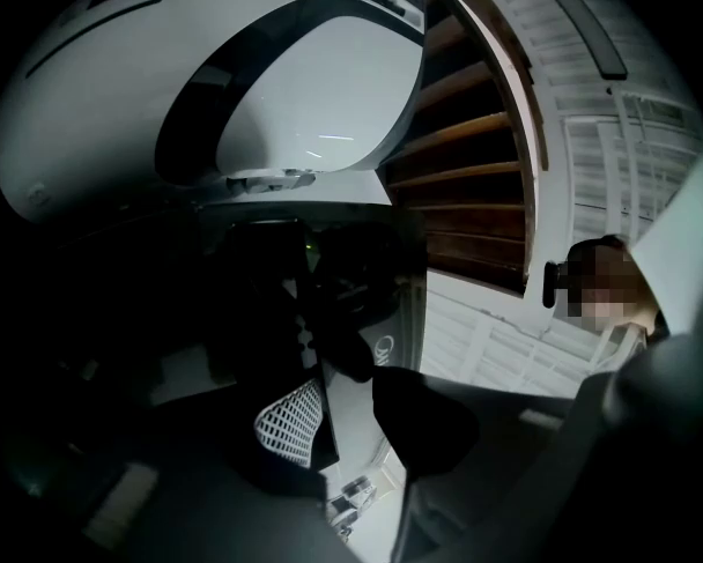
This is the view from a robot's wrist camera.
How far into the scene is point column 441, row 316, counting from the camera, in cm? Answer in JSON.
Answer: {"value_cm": 212.4}
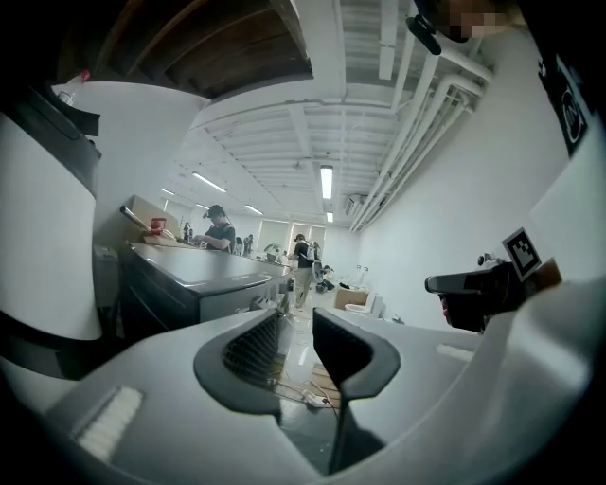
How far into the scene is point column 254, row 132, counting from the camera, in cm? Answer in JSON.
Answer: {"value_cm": 188.5}
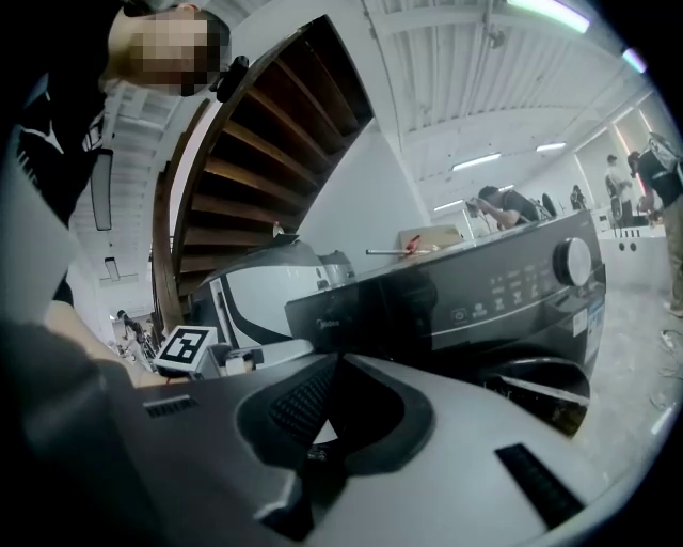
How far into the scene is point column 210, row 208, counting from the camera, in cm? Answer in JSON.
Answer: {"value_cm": 94.0}
